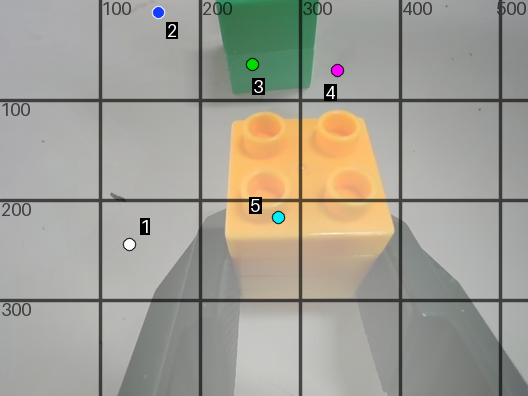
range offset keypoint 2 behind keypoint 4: 2.6 cm
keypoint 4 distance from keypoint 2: 9.6 cm
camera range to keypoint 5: 6.6 cm
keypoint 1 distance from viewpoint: 10.3 cm
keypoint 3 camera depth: 11.7 cm
